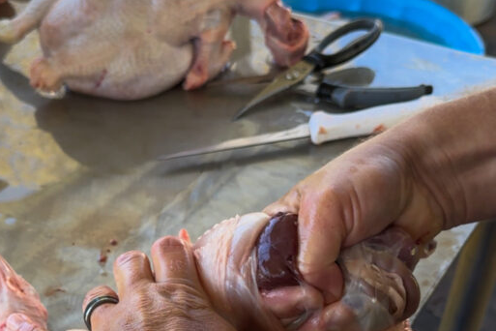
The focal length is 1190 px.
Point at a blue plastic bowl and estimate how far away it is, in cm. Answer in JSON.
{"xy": [390, 13], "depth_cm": 153.3}
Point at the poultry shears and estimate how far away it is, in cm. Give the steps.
Pixel: (320, 59)
Opposite edges: (232, 119), (381, 21)
Span in the image = sqrt((381 - 232)^2 + (119 - 21)^2) = 178 px
True span: about 18.3 cm
Distance from the camera = focal length * true span / span in the image = 1190 * 18.3 / 178 = 122.3 cm
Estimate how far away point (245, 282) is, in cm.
89.9
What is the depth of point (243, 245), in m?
0.904
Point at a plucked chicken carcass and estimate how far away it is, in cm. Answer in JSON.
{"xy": [278, 304], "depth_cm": 89.5}
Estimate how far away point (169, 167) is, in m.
1.132
